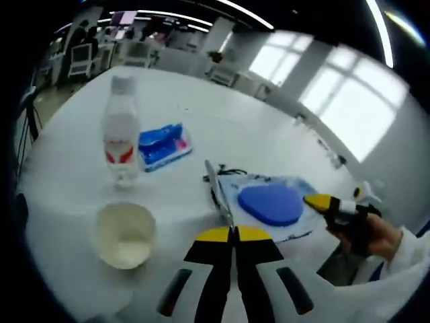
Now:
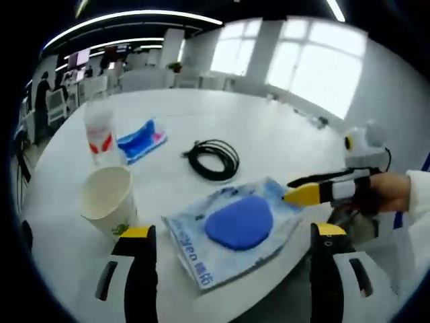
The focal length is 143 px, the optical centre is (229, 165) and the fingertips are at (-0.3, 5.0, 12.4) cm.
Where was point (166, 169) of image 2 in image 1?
[186, 189]
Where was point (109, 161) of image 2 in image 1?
[126, 172]
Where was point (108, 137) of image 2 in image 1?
[128, 151]
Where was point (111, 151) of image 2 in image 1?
[129, 163]
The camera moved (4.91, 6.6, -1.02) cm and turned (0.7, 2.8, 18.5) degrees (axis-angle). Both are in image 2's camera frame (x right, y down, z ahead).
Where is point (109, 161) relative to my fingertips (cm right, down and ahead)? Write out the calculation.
In image 1: (126, 172)
Lens distortion: too large to triangulate
Estimated depth ≈ 17.6 cm
Right of the camera ≈ -19.9 cm
Down from the camera ≈ -0.6 cm
Offset = (right, down, depth) − fingertips = (-19.9, -0.6, 17.6) − (-0.3, 5.0, 12.4) = (-19.6, -5.6, 5.2) cm
Is that point where the fingertips would close? no
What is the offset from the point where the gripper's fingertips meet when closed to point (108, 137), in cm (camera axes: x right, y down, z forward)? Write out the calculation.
In image 1: (128, 151)
Lens distortion: too large to triangulate
Estimated depth ≈ 15.6 cm
Right of the camera ≈ -18.4 cm
Down from the camera ≈ -4.3 cm
Offset = (right, down, depth) − fingertips = (-18.4, -4.3, 15.6) − (-0.3, 5.0, 12.4) = (-18.1, -9.3, 3.2) cm
Is that point where the fingertips would close? no
